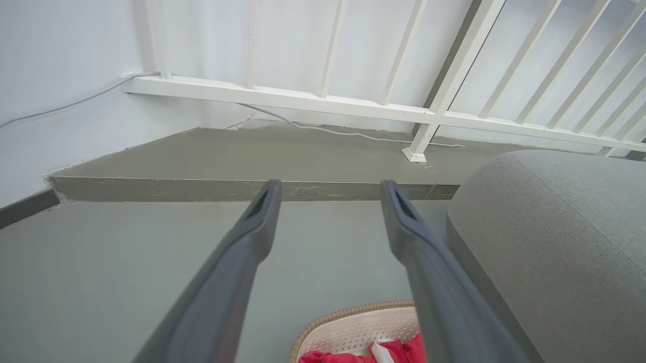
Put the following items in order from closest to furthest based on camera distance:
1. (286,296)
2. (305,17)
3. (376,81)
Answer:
(286,296) < (305,17) < (376,81)

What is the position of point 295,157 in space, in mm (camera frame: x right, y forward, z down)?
(-78, 753, -51)

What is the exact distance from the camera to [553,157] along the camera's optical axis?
19.58 inches

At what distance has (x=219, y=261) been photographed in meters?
0.07

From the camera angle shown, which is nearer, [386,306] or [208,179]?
[386,306]

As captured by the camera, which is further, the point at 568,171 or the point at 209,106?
the point at 209,106

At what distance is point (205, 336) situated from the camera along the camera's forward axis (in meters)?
0.06

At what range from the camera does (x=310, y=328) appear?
1.111ft

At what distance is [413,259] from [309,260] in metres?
0.53

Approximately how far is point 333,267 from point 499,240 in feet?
1.16

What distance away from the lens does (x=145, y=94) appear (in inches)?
23.17

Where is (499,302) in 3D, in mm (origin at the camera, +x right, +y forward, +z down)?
(366, 490, 266)

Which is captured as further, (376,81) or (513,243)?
(376,81)

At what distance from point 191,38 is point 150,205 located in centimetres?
43.2

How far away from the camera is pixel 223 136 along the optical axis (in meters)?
0.76

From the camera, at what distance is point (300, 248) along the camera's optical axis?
1.950ft

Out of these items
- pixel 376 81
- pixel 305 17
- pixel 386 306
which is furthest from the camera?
pixel 376 81

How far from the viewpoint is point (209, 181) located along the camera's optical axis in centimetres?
60.6

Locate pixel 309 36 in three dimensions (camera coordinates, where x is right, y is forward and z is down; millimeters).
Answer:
(-39, 795, -446)

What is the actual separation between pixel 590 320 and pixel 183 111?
0.97 meters

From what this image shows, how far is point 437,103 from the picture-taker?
0.78 metres

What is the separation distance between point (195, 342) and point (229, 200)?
0.64 metres

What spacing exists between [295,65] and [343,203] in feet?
1.64
